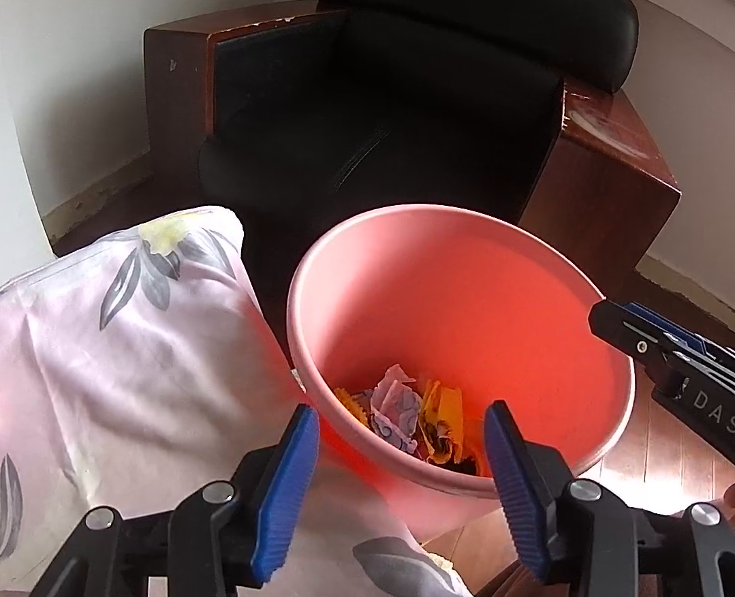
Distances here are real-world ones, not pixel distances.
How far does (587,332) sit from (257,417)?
0.231 meters

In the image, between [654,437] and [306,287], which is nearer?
[306,287]

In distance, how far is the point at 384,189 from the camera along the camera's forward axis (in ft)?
2.031

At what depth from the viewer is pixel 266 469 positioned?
8.8cm

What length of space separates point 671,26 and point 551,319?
3.350 ft

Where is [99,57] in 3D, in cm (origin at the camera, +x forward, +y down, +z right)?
(78.1, -61.2, -69.9)

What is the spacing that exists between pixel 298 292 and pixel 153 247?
0.124m

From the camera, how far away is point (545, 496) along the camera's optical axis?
0.073m

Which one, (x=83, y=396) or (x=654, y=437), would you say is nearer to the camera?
(x=83, y=396)

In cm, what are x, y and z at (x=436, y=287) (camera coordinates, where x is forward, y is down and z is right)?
(35.4, -1.0, 5.9)

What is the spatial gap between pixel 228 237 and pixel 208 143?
0.464m

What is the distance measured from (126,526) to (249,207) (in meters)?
0.627

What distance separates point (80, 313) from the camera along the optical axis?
0.768ft

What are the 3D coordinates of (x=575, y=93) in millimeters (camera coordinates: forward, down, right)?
(629, -377, 368)

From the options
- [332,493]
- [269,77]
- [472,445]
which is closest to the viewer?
[332,493]

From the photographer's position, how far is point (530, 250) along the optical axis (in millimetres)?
313

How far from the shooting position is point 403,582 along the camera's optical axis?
15.9cm

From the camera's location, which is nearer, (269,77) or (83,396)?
(83,396)

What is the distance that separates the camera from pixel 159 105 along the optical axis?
0.667m

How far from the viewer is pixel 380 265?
0.324 m

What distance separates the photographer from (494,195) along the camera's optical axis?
662 millimetres

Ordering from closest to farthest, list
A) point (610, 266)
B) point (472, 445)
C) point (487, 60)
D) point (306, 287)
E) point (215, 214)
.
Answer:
point (306, 287)
point (215, 214)
point (472, 445)
point (610, 266)
point (487, 60)

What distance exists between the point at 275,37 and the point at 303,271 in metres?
0.667
